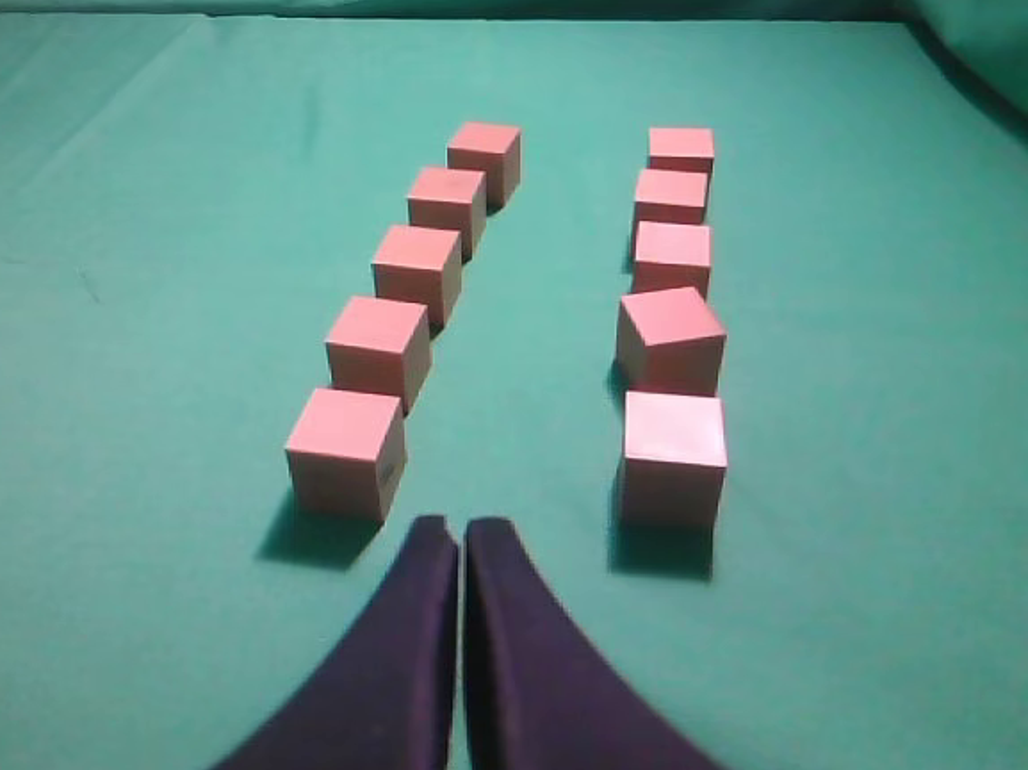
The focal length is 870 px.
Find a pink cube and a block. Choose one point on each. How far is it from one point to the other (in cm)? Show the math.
Pink cube: pixel (380, 335), depth ~ 31.7 cm
Block: pixel (669, 335), depth ~ 31.0 cm
Difference in the image plane ~ 10.3 cm
Depth difference = 31.7 - 31.0 = 0.7 cm
Total distance = sqrt(difference in the image plane**2 + depth difference**2) = sqrt(10.3**2 + 0.7**2) = 10.3 cm
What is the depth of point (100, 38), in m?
0.682
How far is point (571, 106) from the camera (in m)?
0.535
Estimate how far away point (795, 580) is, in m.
0.255
